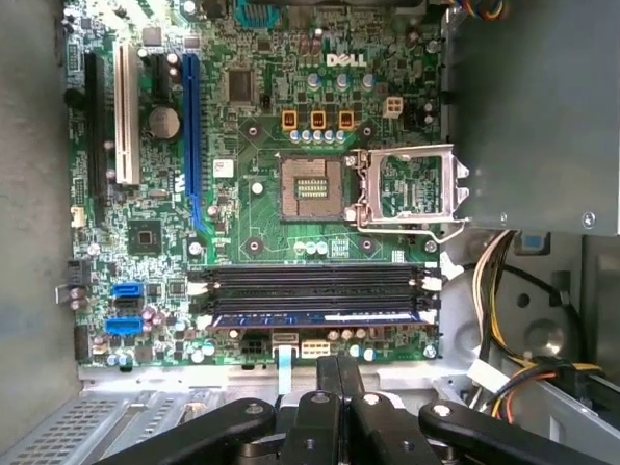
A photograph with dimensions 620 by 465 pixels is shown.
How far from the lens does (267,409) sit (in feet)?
0.349

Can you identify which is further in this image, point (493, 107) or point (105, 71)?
point (105, 71)

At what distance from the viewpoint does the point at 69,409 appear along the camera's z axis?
254mm

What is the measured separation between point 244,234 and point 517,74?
0.179 m

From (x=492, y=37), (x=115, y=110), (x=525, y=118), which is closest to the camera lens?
(x=525, y=118)

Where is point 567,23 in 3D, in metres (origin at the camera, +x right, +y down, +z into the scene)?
(0.100, -0.082, 0.161)

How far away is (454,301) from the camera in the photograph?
29.0cm

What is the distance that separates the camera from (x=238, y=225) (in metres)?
0.272

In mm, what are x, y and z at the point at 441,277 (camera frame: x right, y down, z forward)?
(88, 30, 276)

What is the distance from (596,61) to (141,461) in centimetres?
18.5

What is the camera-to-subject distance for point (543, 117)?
17.7cm

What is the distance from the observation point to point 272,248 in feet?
0.898

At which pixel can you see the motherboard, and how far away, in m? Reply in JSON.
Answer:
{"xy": [255, 226], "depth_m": 0.273}

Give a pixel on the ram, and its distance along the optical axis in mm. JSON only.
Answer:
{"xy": [312, 321], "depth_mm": 252}

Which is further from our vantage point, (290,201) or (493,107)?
(290,201)

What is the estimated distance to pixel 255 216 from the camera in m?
0.273

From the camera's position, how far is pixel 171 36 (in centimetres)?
26.6

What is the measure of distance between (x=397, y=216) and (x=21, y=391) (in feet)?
0.782

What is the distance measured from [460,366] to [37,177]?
0.302 meters
